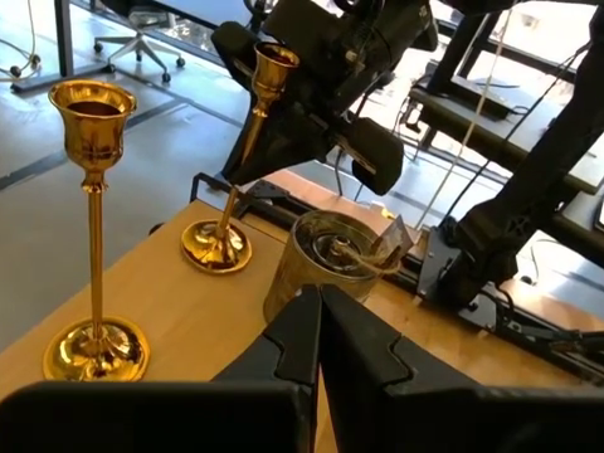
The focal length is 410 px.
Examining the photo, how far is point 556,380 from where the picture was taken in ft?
1.984

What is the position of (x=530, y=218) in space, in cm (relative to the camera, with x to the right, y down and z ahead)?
(31.3, -1.1, 57.7)

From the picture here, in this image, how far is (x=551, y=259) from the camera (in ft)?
8.766

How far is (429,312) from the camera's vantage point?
2.079ft

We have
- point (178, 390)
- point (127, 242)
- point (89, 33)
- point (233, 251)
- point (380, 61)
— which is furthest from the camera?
point (89, 33)

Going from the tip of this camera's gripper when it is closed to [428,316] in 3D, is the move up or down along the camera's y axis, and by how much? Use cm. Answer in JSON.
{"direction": "down", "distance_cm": 11.7}

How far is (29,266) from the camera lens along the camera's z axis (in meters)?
1.443

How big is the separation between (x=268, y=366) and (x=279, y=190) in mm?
682

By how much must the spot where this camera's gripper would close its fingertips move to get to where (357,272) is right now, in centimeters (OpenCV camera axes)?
(3.6, 1.3, 18.3)

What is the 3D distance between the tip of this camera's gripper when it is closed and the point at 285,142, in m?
0.220

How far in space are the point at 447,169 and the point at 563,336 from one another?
2787mm

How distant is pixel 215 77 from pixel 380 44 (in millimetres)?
3298

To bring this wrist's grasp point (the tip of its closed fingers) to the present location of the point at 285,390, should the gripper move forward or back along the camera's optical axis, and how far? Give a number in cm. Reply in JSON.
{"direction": "back", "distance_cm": 7.5}

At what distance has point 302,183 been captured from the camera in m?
0.811

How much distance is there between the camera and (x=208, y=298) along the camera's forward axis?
0.342 meters

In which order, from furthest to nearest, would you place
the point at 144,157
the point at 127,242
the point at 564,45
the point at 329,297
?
the point at 564,45, the point at 144,157, the point at 127,242, the point at 329,297

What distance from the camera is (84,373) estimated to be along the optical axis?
9.90 inches

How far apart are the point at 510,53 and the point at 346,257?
10.894ft

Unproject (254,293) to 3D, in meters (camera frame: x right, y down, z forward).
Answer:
(-0.043, 0.060, 0.362)

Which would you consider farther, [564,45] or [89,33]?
[89,33]

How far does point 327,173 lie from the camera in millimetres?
2649

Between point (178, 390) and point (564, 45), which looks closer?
point (178, 390)

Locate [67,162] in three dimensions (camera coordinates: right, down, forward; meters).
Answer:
(-1.174, -0.318, 1.961)

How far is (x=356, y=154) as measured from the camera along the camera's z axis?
30.3 cm

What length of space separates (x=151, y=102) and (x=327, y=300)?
2.912m

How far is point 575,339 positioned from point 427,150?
2919 mm

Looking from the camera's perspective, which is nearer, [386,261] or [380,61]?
[386,261]
